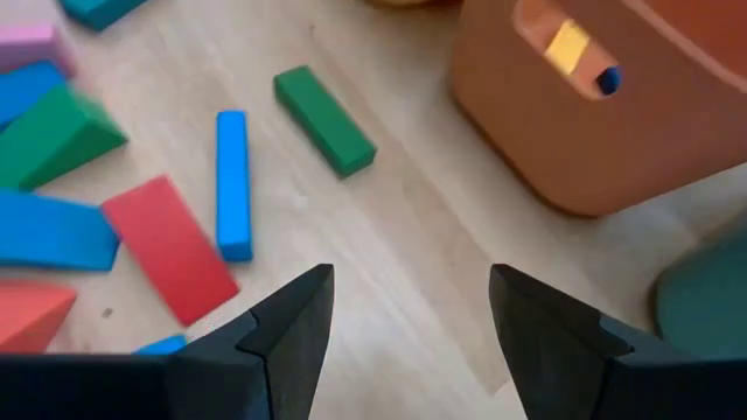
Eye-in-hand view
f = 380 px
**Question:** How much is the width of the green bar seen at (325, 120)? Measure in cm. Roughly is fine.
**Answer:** Best guess: 3 cm.

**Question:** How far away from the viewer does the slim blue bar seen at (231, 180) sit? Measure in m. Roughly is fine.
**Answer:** The slim blue bar seen at (231, 180) sits about 0.18 m away.

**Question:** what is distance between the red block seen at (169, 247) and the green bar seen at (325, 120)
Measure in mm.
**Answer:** I get 106 mm.

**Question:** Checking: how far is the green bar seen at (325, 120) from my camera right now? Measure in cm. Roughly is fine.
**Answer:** 22 cm or so.

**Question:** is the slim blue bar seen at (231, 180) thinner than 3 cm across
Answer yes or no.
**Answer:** Yes.

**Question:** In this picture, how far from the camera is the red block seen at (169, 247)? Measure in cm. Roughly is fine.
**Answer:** Its depth is about 17 cm.

